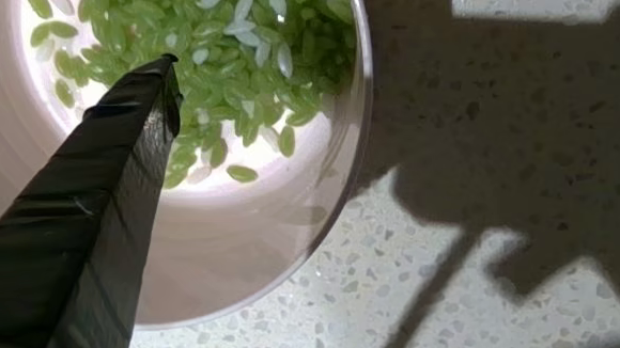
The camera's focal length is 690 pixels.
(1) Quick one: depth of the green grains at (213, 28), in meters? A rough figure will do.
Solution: 0.17m
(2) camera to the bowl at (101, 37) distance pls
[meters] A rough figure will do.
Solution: 0.19m
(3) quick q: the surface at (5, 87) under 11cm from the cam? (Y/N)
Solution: N
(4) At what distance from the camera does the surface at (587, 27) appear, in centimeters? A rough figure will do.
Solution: 16cm
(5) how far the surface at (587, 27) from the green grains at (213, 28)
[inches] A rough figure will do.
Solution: 4in
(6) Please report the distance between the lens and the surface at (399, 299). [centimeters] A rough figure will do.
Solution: 20cm
